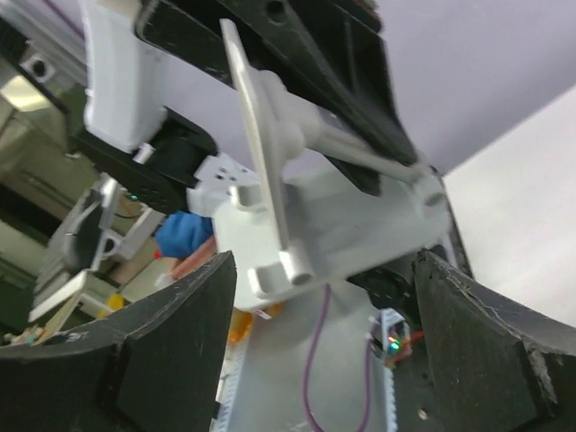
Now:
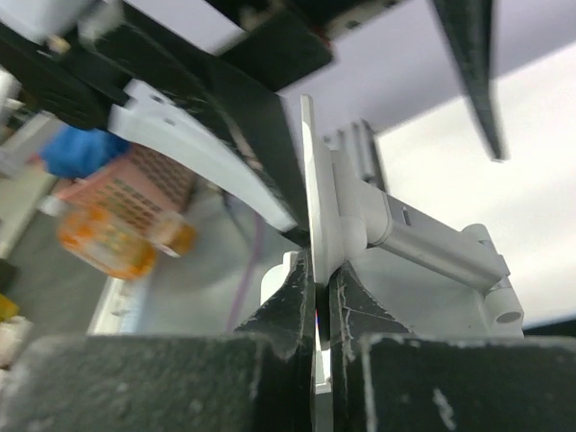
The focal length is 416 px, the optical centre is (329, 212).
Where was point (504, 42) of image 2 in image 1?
[560, 61]
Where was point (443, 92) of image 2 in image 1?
[506, 122]
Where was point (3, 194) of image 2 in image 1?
[141, 285]
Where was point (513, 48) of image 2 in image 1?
[571, 64]
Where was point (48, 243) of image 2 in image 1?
hidden
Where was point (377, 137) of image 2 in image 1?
[444, 178]
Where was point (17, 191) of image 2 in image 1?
[152, 281]
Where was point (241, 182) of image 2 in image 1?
hidden
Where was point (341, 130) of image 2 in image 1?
hidden
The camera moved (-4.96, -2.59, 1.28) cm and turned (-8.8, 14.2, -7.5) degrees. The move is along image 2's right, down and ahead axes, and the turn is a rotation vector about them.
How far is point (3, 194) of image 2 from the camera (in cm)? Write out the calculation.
In image 1: (141, 285)
Lens distortion: small
With the camera's turn undone = (141, 285) rotated by (8.8, -14.2, 7.5) degrees = (-4, 191)
Disparity in x = -4 - 3 = -7 px, too small to triangulate
Estimated depth ~ 410.2 cm
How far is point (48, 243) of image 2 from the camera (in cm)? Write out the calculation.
In image 1: hidden, so can't triangulate
Estimated depth ~ 324.9 cm
